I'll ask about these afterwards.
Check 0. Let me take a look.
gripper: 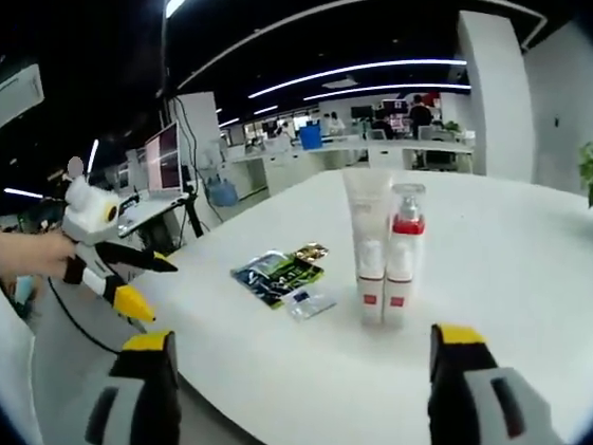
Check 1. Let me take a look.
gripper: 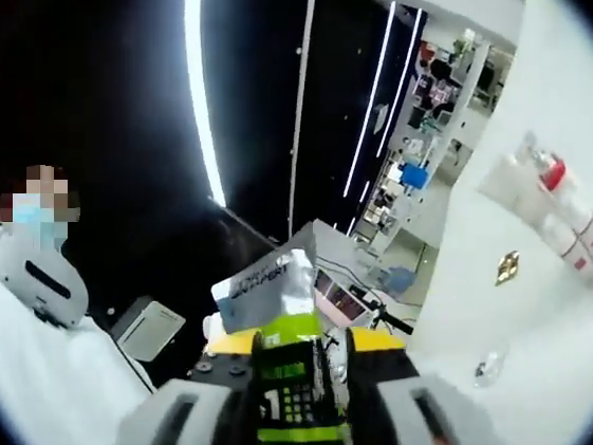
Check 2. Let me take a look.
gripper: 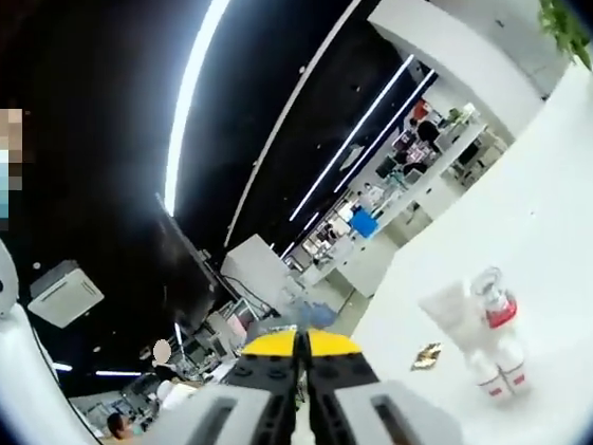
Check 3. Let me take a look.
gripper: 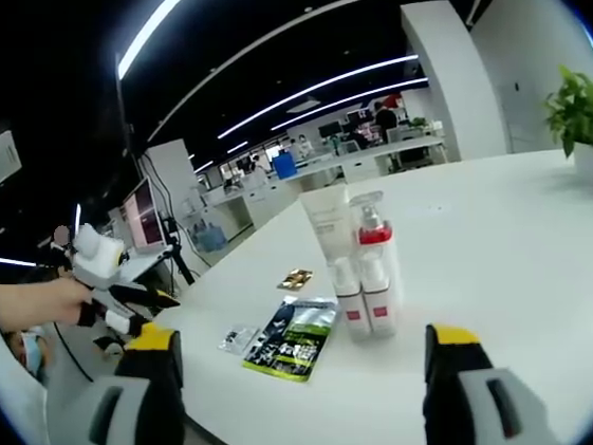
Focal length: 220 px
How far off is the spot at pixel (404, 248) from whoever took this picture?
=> Roughly 40.1 cm.
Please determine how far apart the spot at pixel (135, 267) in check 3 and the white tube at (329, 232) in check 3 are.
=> ~67.3 cm
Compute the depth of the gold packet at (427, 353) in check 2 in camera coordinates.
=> Approximately 32.7 cm.
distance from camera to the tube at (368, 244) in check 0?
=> 21.8 cm.
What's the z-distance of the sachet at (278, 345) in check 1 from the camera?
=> Close to 9.9 cm.
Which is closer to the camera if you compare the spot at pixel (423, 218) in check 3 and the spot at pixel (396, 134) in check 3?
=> Pretty sure it's the spot at pixel (423, 218) in check 3.
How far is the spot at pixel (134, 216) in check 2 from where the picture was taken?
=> The depth is 215.0 cm.
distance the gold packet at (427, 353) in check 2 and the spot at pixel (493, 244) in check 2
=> Estimated: 31.8 cm.
